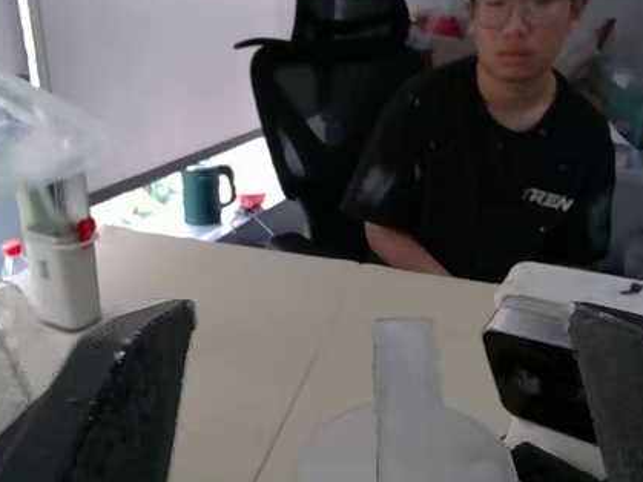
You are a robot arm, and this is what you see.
(1) What's the depth of the spot at 401,129 in this frame? Answer in millimeters. Tell me briefly.
Solution: That's 1047 millimetres.
(2) What's the depth of the spot at 66,327 in this frame? Answer in millimeters. Tell me briefly.
Solution: That's 587 millimetres.
(3) What's the depth of the spot at 63,335 in this frame? Answer in millimeters. Tell me briefly.
Solution: That's 585 millimetres.
